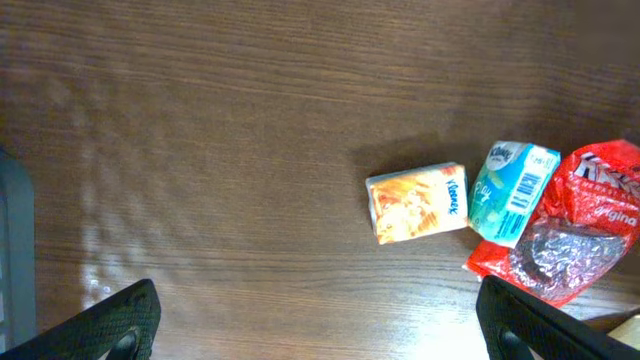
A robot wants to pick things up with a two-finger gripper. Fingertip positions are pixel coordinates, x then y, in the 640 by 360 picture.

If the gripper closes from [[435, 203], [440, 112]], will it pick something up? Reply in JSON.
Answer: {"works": false, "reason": "finger_hits_object"}

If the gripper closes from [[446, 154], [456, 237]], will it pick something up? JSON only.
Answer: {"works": true}

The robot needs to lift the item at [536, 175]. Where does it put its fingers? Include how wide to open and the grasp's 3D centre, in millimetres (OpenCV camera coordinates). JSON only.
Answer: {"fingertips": [[444, 238], [445, 149]], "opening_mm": 76, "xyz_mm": [103, 12, 270]}

